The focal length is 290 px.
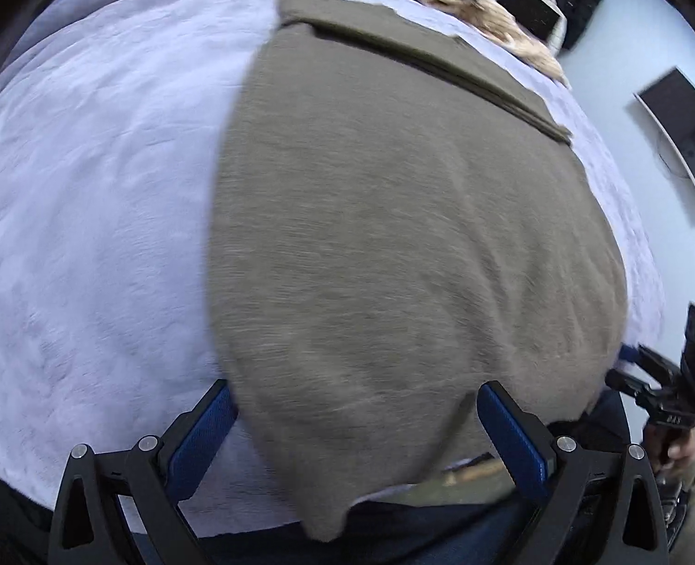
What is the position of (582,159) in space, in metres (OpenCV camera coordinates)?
(0.397, -0.221, 0.332)

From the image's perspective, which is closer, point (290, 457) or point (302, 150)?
point (290, 457)

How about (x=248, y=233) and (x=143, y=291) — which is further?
(x=248, y=233)

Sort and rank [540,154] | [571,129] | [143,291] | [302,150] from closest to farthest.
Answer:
[143,291] < [302,150] < [540,154] < [571,129]

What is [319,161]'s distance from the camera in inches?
5.05

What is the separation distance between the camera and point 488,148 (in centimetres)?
18.6

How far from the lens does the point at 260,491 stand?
83mm

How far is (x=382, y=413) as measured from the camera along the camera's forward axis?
0.325 ft

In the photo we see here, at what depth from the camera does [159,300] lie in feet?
0.289

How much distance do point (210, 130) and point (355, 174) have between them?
0.075 meters

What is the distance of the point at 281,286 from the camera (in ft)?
0.345

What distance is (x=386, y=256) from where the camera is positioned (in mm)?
121

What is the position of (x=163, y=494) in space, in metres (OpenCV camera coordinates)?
(-0.043, 0.047, 0.042)

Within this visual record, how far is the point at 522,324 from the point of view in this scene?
0.131 metres

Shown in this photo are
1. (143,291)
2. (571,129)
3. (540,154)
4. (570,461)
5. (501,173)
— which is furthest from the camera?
(571,129)

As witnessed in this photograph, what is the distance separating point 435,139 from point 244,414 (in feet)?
0.601

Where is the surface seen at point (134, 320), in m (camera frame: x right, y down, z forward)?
(-0.078, 0.012, 0.082)

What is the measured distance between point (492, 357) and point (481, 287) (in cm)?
3.4

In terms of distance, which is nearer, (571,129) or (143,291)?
(143,291)

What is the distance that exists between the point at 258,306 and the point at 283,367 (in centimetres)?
2.4

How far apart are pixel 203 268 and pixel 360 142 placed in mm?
102

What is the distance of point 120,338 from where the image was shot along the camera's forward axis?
7.9 centimetres

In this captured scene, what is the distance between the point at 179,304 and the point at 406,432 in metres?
0.100
